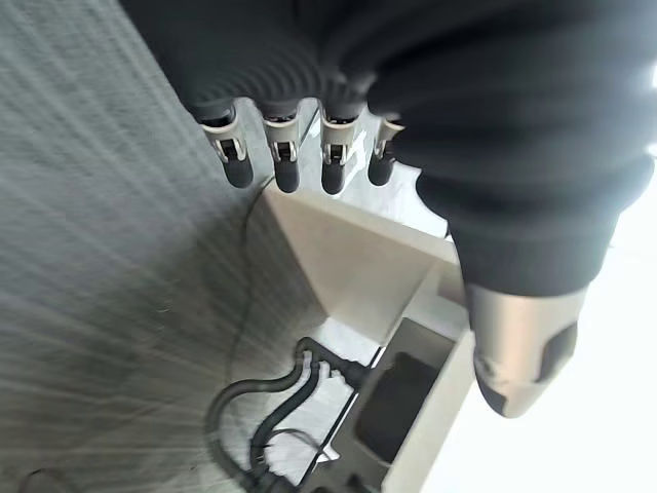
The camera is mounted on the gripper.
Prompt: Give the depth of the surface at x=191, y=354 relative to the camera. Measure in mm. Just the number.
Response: 1053

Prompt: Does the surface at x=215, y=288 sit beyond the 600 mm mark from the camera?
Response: yes

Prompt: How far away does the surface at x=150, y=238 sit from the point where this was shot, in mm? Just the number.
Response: 779

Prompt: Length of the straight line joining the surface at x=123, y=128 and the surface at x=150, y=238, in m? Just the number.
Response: 0.249

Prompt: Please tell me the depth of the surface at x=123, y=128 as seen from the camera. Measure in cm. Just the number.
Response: 64.5

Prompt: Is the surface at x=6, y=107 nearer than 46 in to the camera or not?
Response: yes

